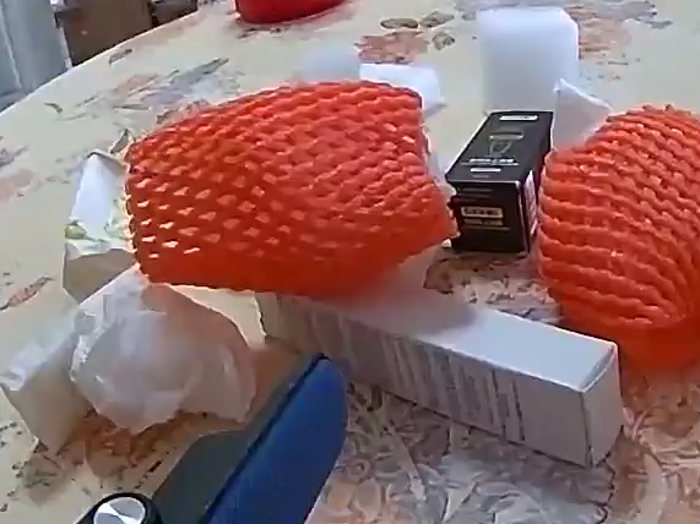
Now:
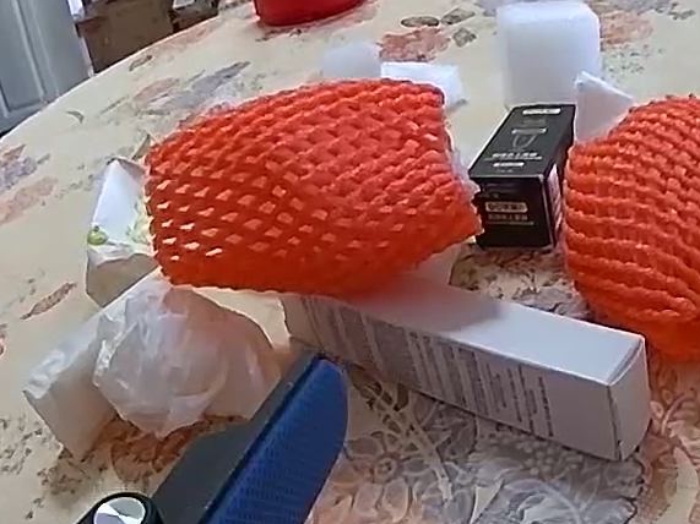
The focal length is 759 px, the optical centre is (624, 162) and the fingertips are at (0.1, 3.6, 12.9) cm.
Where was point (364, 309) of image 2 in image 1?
[340, 310]
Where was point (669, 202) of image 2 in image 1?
[644, 211]
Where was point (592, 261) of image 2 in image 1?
[566, 268]
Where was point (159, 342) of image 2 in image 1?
[137, 338]
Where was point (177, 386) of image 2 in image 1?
[153, 382]
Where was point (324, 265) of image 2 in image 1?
[301, 265]
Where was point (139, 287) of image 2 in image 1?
[116, 282]
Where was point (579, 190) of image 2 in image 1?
[555, 197]
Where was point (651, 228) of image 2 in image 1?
[626, 236]
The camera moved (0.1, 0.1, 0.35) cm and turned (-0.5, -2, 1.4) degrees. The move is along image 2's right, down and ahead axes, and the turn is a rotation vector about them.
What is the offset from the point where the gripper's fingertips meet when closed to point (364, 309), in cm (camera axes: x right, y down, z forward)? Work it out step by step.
In image 1: (340, 310)
Lens distortion: too large to triangulate
Depth by eye ≈ 25.8 cm
Right of the camera ≈ -9.3 cm
Down from the camera ≈ 5.3 cm
Offset = (right, down, depth) − fingertips = (-9.3, 5.3, 25.8) − (0.1, 3.6, 12.9) = (-9.4, 1.7, 12.9) cm
Between the fingers? no
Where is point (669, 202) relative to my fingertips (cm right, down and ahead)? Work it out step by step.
In image 1: (644, 211)
Lens distortion: small
Without the rotation = (644, 211) rotated by (0.5, 2, -1.4) degrees = (672, 204)
Shift in x = 672 − 669 = 3 px, too small to triangulate
Depth by eye ≈ 27.2 cm
Right of the camera = (x − centre x) × depth / focal length = (669 − 624) × 27.2 / 759 = 1.6 cm
Down from the camera = (y − centre y) × depth / focal length = (202 − 162) × 27.2 / 759 = 1.4 cm
Offset = (right, down, depth) − fingertips = (1.6, 1.4, 27.2) − (0.1, 3.6, 12.9) = (1.5, -2.2, 14.3) cm
Between the fingers? no
